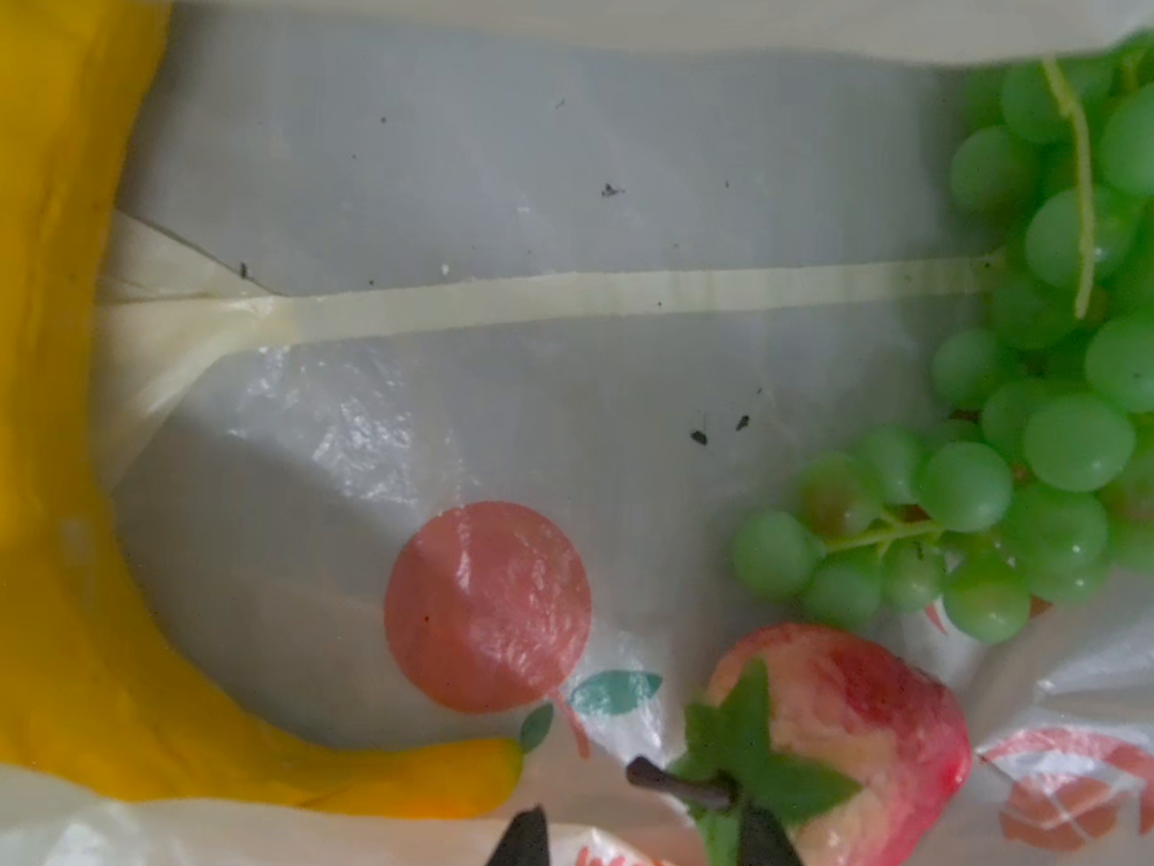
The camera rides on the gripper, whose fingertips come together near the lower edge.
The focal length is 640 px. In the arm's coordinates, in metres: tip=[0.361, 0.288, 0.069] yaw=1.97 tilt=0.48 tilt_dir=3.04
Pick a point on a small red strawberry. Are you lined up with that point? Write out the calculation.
Small red strawberry: at (830, 737)
Where the gripper would land: (571, 704)
Error right in the picture ≈ 0.041 m
Error up in the picture ≈ 0.005 m (measured in the arm's xy plane; from this camera angle, the point appears below the landing spot)
Picture right, in the arm's axes = (cos(yaw), sin(yaw)) = (cos(1.97), sin(1.97)) = (-0.389, 0.921)
Picture up, in the arm's axes = (-sin(yaw), cos(yaw)) = (-0.921, -0.389)
Move = error right × picture right + error up × picture up = 0.041 × (-0.389, 0.921) + 0.005 × (-0.921, -0.389) = (-0.021, 0.036) m
Target = tip + move = (0.361, 0.288) + (-0.021, 0.036) = (0.340, 0.324) m
Length of the move = √((-0.021)² + 0.036²) = 0.042 m
Lined up (within 0.02 m)? 0.042 ≥ 0.02, so no
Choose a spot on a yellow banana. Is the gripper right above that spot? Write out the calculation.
Yellow banana: at (9, 641)
Where the gripper would land: (571, 704)
Error right in the picture ≈ -0.088 m
Error up in the picture ≈ 0.028 m
Picture right, in the arm's axes = (cos(yaw), sin(yaw)) = (cos(1.97), sin(1.97)) = (-0.389, 0.921)
Picture up, in the arm's axes = (-sin(yaw), cos(yaw)) = (-0.921, -0.389)
Move = error right × picture right + error up × picture up = -0.088 × (-0.389, 0.921) + 0.028 × (-0.921, -0.389) = (0.008, -0.092) m
Target = tip + move = (0.361, 0.288) + (0.008, -0.092) = (0.369, 0.196) m
Length of the move = √(0.008² + (-0.092)²) = 0.092 m
Lined up (within 0.02 m)? 0.092 ≥ 0.02, so no
